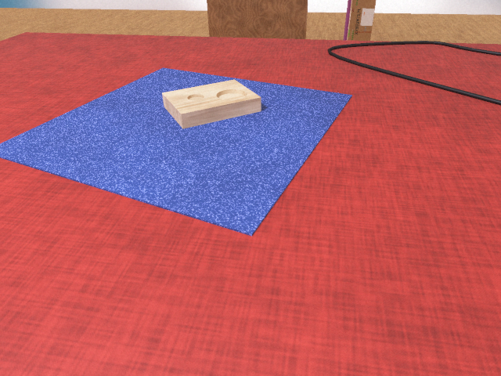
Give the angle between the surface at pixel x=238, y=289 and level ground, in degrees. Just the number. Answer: 0
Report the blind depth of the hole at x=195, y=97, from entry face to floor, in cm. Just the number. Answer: 0.3
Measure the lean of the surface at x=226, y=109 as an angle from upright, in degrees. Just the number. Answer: 0
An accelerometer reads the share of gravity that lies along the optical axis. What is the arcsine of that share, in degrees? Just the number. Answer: 34
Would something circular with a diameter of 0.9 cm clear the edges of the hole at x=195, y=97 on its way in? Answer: Yes
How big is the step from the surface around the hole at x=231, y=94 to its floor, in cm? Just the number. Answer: 0.5
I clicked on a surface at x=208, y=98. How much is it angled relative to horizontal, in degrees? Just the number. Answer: 0
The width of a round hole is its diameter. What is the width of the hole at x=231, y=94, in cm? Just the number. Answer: 3.3
